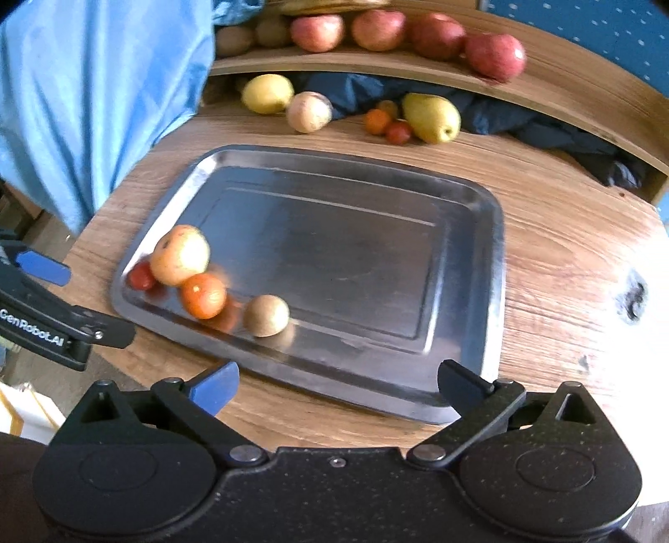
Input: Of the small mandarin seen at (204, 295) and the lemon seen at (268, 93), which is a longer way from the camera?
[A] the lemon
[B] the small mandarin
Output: [A]
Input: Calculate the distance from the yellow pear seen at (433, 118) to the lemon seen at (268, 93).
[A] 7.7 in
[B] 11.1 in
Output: [A]
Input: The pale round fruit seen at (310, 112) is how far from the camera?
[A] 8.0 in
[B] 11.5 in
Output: [B]
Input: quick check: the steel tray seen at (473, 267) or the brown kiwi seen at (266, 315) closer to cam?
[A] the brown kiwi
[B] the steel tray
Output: [A]
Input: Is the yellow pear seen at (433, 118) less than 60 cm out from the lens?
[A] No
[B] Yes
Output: [B]
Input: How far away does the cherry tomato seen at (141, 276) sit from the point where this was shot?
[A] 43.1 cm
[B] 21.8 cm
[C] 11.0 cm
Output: [B]
